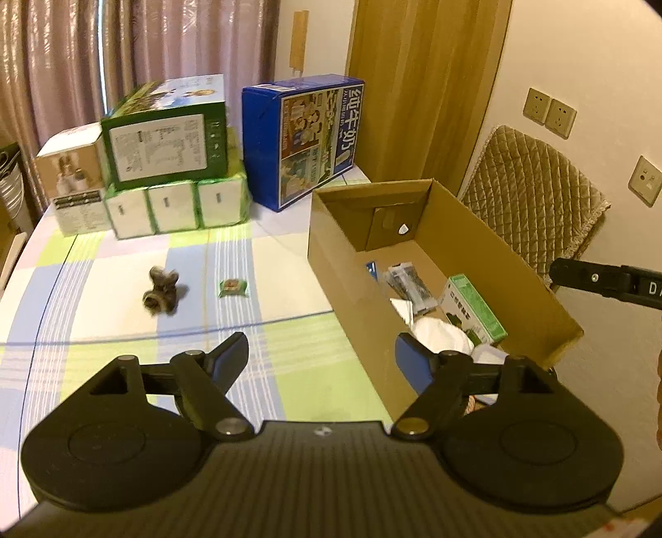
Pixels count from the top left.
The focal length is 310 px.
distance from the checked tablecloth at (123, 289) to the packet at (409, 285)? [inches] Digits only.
17.0

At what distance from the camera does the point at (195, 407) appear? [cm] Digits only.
6.6

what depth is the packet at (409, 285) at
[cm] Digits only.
44.1

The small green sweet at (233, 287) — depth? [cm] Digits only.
42.1

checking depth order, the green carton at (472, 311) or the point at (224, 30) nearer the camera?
green carton at (472, 311)

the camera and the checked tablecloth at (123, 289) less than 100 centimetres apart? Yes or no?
Yes

